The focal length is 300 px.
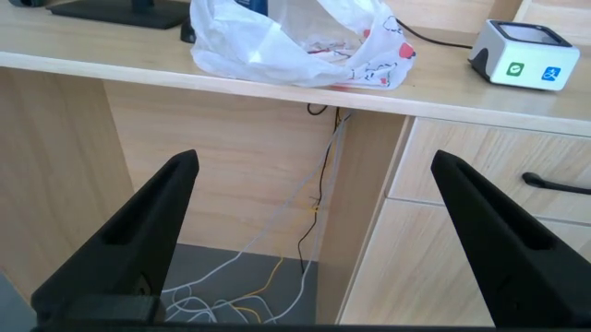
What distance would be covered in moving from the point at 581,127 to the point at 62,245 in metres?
1.137

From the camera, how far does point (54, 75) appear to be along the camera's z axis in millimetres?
738

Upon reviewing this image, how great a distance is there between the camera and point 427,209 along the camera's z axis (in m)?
0.441

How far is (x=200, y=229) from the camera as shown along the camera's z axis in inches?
48.83

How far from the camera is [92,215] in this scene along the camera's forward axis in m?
0.941

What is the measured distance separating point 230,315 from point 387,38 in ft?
3.382

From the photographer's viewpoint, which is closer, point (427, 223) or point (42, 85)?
point (427, 223)

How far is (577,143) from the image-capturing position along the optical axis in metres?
0.362

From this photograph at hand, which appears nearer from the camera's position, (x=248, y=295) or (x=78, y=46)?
(x=78, y=46)

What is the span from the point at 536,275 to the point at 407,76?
39.0 centimetres

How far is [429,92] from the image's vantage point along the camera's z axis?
1.213 feet

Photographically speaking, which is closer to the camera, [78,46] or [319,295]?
[78,46]

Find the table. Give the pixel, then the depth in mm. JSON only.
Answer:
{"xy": [92, 45], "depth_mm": 412}

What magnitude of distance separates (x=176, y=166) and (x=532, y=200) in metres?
0.484

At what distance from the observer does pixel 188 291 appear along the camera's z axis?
1.131 metres

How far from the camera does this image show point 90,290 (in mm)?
66

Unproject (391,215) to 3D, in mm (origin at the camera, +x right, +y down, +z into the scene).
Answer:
(146, 63, 454)

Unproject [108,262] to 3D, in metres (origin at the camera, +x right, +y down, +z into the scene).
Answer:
(-0.045, 0.022, 0.073)
